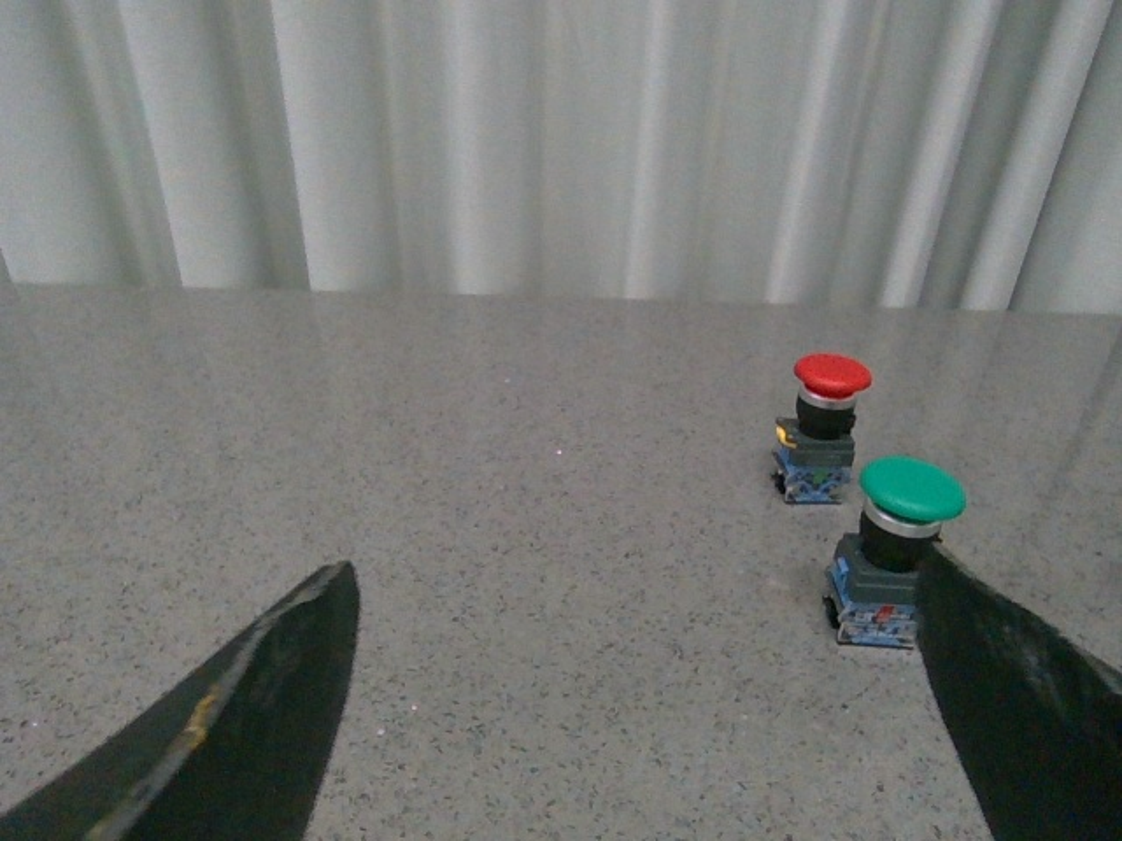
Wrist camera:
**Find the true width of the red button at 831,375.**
0.035 meters

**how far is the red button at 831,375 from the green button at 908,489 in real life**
0.099 meters

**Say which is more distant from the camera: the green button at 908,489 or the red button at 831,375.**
the red button

